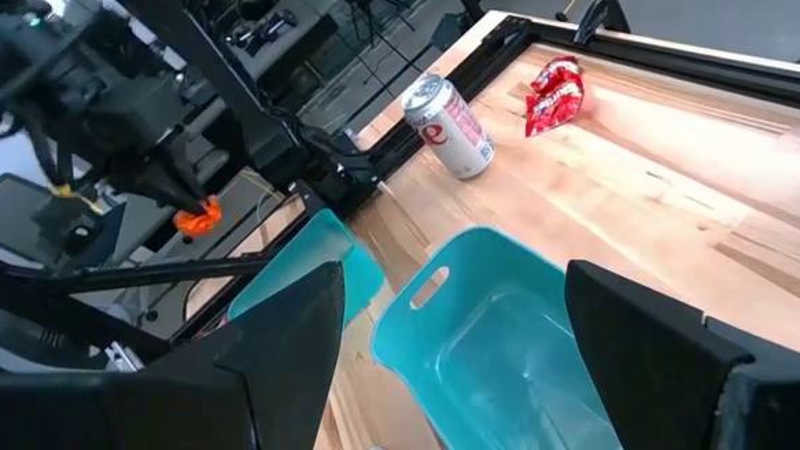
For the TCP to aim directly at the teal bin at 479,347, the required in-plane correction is 4.4 cm to the right and 20.6 cm down.
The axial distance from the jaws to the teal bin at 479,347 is 23.2 cm.
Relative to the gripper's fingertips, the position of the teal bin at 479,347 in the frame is lower.
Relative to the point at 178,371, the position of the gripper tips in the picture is higher.
